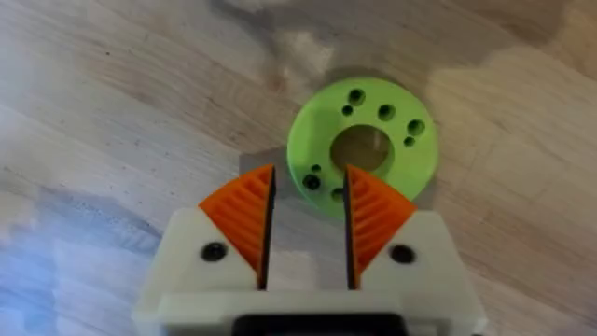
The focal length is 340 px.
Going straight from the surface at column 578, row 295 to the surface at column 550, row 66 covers 7 inches.
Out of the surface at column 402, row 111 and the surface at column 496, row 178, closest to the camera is the surface at column 402, row 111.
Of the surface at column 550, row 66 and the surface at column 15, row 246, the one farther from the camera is the surface at column 15, row 246.
